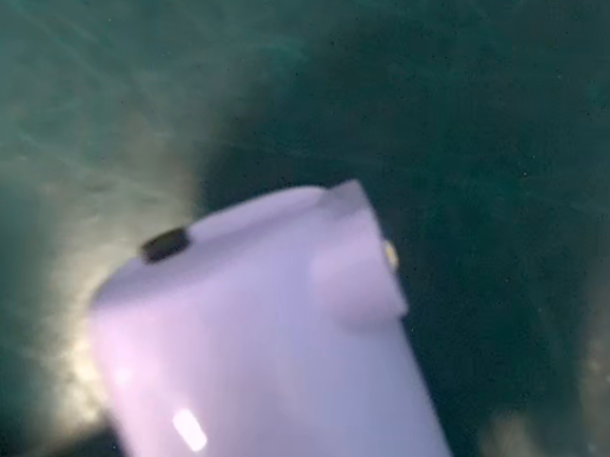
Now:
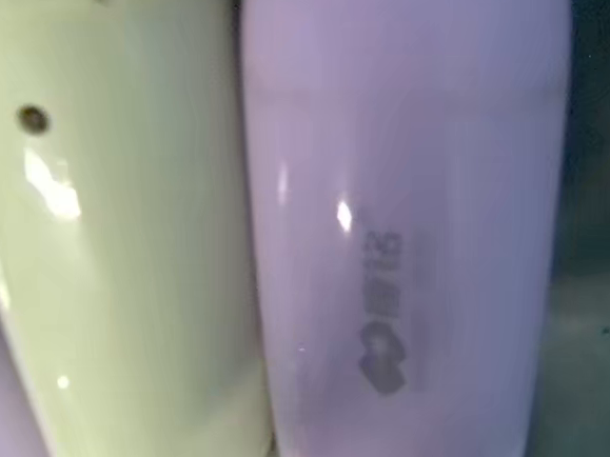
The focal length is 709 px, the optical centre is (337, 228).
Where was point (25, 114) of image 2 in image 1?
out of view
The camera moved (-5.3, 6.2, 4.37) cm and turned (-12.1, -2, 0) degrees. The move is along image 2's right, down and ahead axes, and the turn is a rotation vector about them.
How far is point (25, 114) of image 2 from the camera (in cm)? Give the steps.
Match in image 1: out of view, so can't triangulate
Depth by eye ~ 7.1 cm
